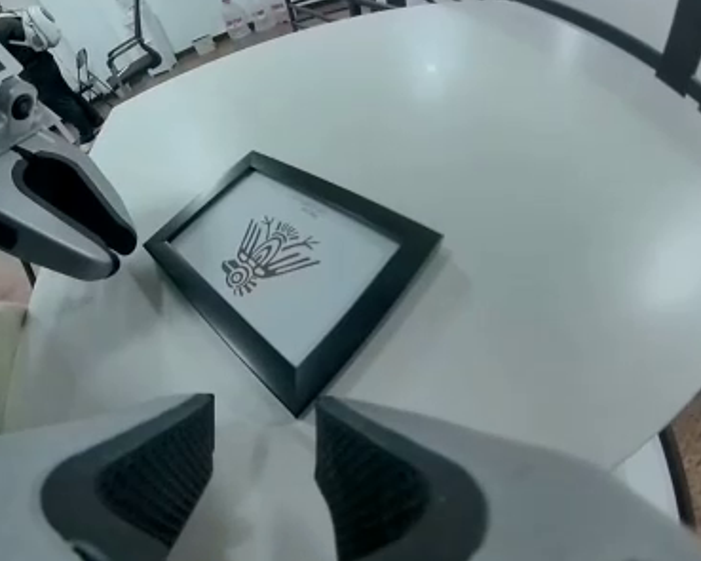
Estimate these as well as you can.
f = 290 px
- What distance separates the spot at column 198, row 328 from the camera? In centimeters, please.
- 14.2 cm
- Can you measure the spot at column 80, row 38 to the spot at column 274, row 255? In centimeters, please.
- 421.2 cm
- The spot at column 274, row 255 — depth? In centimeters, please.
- 15.4 cm
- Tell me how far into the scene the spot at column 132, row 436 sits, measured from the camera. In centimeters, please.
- 6.2 cm
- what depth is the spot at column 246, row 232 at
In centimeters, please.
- 16.3 cm
